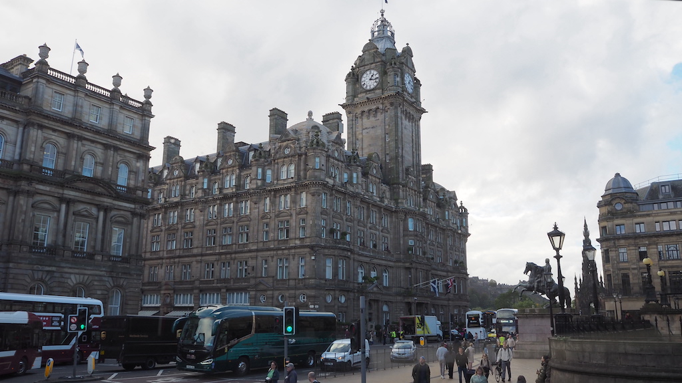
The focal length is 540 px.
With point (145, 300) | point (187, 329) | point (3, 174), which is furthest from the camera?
point (145, 300)

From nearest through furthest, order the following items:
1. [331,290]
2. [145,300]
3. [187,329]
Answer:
[187,329]
[331,290]
[145,300]

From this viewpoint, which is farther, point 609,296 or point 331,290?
point 609,296

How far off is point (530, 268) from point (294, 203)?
30613 millimetres

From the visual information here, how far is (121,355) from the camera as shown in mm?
31000

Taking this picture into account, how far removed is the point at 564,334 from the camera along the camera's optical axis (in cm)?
2372

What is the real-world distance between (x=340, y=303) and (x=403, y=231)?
1738 cm

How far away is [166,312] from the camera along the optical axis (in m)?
67.4

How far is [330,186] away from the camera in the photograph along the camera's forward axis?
61.3 metres

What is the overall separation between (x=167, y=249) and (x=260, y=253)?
16.4m

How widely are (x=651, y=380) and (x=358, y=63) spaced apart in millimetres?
69112

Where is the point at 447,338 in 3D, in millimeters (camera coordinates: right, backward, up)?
(13284, -67062, -18447)

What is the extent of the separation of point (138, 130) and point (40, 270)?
609 inches

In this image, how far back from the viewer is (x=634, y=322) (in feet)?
108

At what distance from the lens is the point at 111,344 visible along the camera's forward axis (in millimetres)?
32594

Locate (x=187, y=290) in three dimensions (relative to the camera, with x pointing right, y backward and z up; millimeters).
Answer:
(-19161, -66938, -12427)

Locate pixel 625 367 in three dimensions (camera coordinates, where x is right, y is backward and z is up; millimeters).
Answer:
(8599, -16234, -5333)

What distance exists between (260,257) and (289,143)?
13.8 meters

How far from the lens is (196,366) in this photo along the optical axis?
88.4 ft

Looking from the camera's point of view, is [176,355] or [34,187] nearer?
[176,355]

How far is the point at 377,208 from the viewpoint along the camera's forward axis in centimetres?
7094

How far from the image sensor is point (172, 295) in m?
68.2

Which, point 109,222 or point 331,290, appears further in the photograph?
point 331,290
